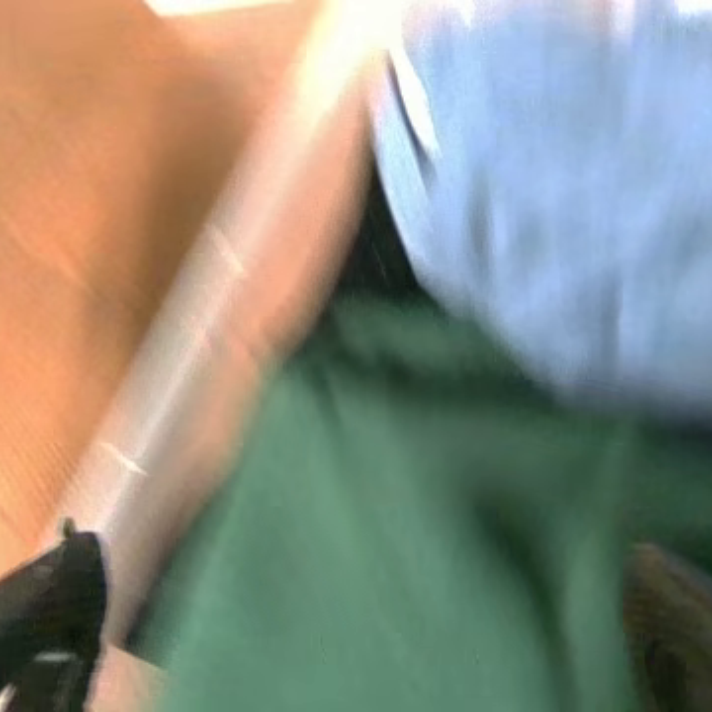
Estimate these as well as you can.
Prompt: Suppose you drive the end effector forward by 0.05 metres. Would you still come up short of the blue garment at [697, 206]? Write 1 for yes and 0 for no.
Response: 1

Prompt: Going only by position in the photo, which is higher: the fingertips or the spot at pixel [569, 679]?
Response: The fingertips.

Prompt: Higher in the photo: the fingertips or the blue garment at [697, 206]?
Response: The blue garment at [697, 206].

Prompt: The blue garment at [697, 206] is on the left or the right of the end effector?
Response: Right.

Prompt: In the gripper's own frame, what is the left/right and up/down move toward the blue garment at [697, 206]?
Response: Right: 0.082 metres, up: 0.038 metres.

